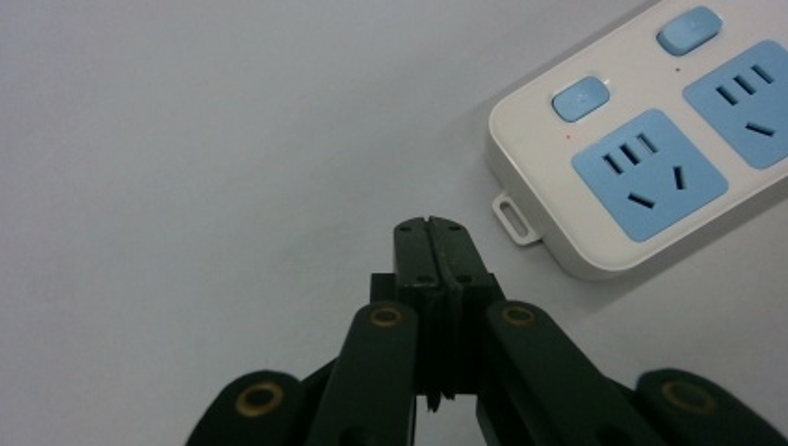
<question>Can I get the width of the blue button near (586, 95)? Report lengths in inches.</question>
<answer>0.4 inches.</answer>
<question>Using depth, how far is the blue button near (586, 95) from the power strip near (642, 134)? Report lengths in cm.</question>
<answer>2.2 centimetres.</answer>
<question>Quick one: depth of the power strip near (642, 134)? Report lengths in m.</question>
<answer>0.131 metres.</answer>
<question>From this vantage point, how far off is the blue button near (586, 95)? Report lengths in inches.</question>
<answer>5.4 inches.</answer>
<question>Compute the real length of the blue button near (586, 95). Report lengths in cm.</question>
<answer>1.8 centimetres.</answer>
